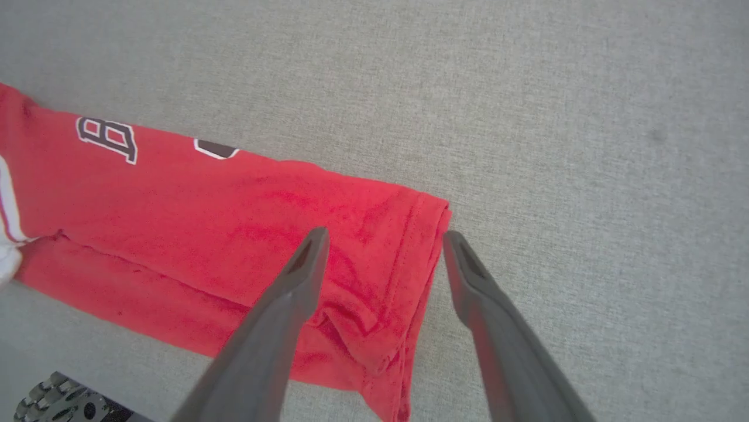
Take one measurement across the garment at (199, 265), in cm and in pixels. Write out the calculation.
Actual span ≈ 13.8 cm
Opposite edges: (179, 346), (230, 147)
Span in pixels = √((230 − 179)² + (346 − 147)²) = 205 px
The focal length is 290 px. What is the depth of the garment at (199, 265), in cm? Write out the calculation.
Distance from the camera = focal length × actual span ÷ span in pixels = 290 × 13.8 ÷ 205 = 19.5 cm
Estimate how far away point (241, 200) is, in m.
0.192
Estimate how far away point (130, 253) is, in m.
0.196
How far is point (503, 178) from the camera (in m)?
0.173
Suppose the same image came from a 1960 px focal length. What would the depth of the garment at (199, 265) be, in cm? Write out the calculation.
Distance from the camera = focal length × actual span ÷ span in pixels = 1960 × 13.8 ÷ 205 = 131.9 cm
